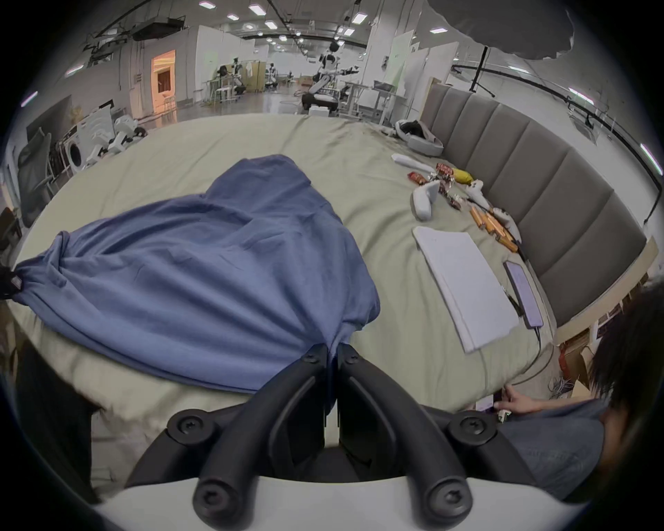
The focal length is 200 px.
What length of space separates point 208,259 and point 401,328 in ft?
0.73

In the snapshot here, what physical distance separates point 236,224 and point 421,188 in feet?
1.23

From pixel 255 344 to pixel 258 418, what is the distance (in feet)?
0.38

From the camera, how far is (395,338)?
200 mm

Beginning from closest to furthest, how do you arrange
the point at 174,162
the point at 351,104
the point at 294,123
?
the point at 174,162 < the point at 294,123 < the point at 351,104

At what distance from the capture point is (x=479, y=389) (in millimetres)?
169

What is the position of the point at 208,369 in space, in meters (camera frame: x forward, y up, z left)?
(0.132, -0.089, 0.106)

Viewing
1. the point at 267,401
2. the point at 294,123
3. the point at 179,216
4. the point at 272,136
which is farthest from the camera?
the point at 294,123

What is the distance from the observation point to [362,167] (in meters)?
0.45

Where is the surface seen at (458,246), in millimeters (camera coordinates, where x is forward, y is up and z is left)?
(318, 37, -236)

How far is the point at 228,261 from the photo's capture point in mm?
187

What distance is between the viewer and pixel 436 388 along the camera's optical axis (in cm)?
16.9

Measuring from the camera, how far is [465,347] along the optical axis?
0.20 meters

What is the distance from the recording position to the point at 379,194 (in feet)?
1.23

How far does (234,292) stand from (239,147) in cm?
45.9

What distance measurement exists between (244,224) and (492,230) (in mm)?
555

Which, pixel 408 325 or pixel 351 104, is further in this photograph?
pixel 351 104

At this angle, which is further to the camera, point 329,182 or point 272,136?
point 272,136

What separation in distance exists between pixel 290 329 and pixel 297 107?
473.7cm

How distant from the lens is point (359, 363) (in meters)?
0.09

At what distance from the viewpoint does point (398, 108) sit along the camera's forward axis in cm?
287.2

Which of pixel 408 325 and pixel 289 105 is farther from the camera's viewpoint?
pixel 289 105

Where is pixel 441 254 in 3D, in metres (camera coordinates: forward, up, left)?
(0.292, 0.018, -0.180)
